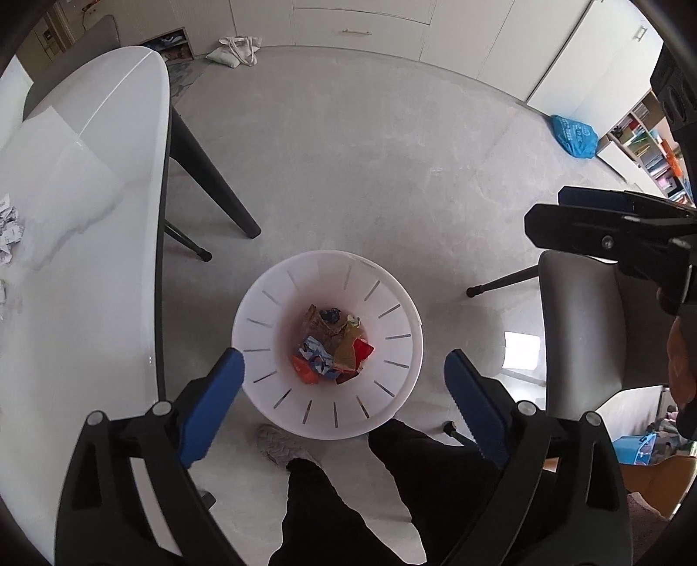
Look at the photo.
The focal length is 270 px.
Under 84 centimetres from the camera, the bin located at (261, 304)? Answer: Yes.
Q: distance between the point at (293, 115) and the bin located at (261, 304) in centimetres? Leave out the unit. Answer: 107.5
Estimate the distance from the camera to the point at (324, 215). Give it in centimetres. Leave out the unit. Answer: 95.0
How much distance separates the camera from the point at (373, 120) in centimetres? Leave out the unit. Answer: 108.2
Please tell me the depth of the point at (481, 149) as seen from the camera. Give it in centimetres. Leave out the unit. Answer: 109.4
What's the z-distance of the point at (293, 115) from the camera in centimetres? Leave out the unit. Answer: 107.0
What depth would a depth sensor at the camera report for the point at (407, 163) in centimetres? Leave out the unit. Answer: 103.1
